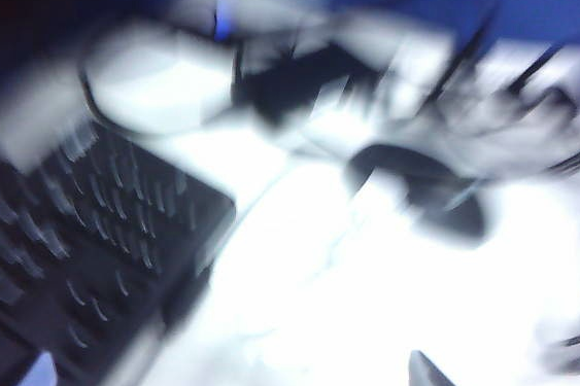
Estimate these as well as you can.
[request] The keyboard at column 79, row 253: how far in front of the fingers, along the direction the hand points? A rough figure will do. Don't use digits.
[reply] Fifteen centimetres
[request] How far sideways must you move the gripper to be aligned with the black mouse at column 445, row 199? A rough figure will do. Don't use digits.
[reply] Right by thirteen centimetres
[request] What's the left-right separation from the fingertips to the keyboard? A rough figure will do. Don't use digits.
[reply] Left by eleven centimetres
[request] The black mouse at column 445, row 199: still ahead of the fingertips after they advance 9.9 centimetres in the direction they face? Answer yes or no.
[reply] Yes
